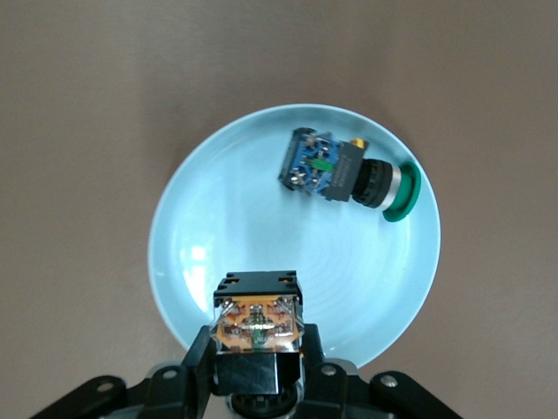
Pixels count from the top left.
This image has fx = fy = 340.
Question: So how far away from us is the light-blue plate @ 194,228 in this picture? Tell me briefly.
Answer: Around 21.3 centimeters.

Question: So how far away from us is the orange switch @ 258,321 in this picture? Tell me briefly.
Answer: Around 13.3 centimeters.

Question: So how far away from us is the spot at 536,23 in this picture? Tell me briefly.
Answer: Around 22.2 centimeters.

Question: So how far away from us is the spot at 182,146 in this picture? Tell me briefly.
Answer: Around 20.4 centimeters.

Question: So how far away from us is the spot at 220,294 in this picture? Tell me briefly.
Answer: Around 13.7 centimeters.

